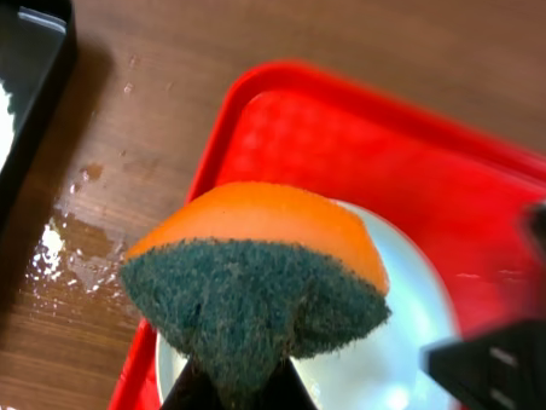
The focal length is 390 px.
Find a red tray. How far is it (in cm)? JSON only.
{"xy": [309, 133], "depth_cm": 28.6}
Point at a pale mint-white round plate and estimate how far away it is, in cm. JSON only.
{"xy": [375, 392], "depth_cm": 25.3}
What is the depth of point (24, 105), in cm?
25.8
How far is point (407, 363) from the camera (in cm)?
26.0
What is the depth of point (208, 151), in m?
0.261
